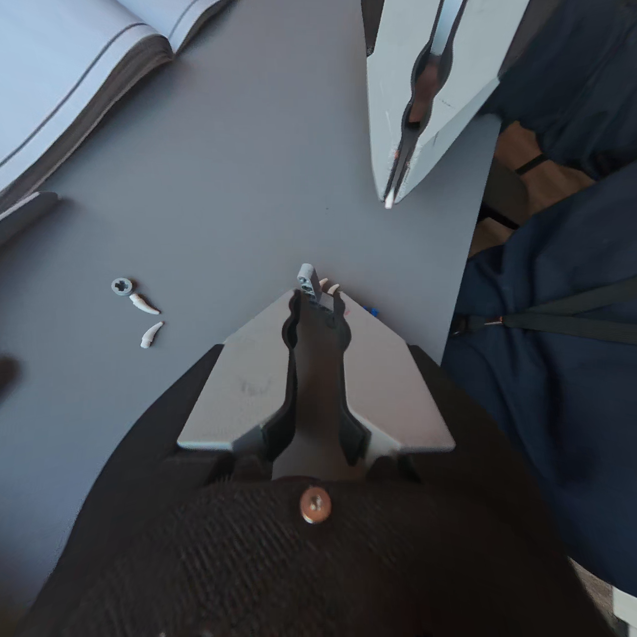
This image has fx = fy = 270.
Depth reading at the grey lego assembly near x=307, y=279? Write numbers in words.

one hundred thirty-five millimetres

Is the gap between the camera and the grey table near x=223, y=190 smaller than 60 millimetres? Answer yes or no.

no

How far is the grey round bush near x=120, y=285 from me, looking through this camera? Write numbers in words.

one hundred twenty millimetres

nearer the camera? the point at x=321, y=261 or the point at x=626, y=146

the point at x=321, y=261

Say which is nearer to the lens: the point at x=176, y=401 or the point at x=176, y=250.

the point at x=176, y=401

